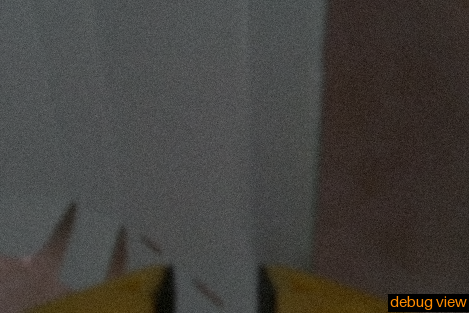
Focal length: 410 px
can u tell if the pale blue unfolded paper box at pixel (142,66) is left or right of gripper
Left.
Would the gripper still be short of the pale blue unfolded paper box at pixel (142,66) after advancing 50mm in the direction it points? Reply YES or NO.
YES.
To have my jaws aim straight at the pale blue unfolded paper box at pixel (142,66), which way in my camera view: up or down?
Up.
